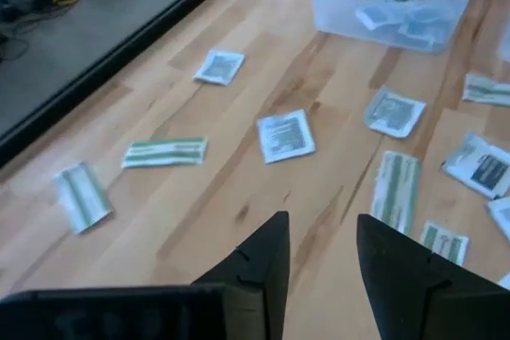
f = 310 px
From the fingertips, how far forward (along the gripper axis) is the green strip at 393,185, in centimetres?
about 16.0 cm
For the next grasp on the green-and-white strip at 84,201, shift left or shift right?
left
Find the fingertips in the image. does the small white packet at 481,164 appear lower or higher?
higher
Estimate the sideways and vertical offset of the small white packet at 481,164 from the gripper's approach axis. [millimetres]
right 158 mm; down 34 mm
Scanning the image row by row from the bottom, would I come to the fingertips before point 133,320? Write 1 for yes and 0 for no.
0
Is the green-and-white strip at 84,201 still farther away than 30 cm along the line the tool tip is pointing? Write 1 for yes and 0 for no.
0
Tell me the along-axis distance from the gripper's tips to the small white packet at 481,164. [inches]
about 6.7 in
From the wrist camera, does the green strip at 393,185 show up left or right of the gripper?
right
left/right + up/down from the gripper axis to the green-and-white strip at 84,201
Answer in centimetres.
left 22.2 cm; down 7.4 cm
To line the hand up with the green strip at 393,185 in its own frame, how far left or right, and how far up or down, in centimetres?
right 7.5 cm; down 5.0 cm
